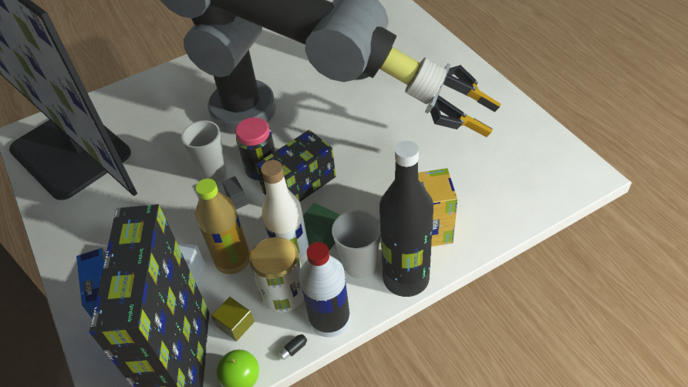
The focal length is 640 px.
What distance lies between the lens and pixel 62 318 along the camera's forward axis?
1043 mm

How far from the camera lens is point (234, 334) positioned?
0.978 meters

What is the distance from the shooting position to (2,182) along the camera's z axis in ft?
8.153

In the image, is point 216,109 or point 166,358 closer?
point 166,358

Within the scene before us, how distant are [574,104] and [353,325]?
1.860 metres

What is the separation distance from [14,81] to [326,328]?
0.786 metres

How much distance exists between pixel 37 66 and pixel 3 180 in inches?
67.70

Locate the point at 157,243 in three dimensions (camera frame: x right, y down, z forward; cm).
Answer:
(-23.1, 6.3, 79.8)

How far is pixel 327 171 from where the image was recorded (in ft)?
3.821

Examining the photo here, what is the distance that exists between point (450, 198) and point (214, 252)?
1.253ft

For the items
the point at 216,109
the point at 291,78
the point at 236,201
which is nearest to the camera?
the point at 236,201

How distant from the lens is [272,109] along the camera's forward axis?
1296 millimetres

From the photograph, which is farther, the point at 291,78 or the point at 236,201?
the point at 291,78

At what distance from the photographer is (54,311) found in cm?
105.3

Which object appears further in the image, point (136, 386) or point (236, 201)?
point (236, 201)

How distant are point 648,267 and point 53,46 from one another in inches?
72.88

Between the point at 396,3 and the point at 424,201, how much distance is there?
80.3 centimetres

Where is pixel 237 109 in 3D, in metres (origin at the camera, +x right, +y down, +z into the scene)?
(-0.209, -0.166, 1.269)

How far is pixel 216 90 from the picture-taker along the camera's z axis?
1.322 metres

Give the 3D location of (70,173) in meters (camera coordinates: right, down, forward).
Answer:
(-0.525, -0.038, 1.235)

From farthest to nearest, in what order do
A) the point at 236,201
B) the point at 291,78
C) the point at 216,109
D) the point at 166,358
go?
the point at 291,78 > the point at 216,109 > the point at 236,201 > the point at 166,358

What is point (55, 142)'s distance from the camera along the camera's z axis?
4.247 feet

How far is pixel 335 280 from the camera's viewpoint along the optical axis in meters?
0.888
